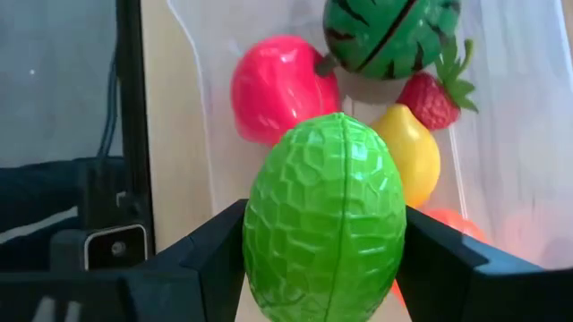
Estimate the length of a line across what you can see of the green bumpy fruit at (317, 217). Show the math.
True span ≈ 4.4 cm
Endpoints: (245, 217), (405, 217)
Span in pixels = 405 − 245 = 160 px
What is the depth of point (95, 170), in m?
0.186
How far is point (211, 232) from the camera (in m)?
0.077
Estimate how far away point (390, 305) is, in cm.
17.9
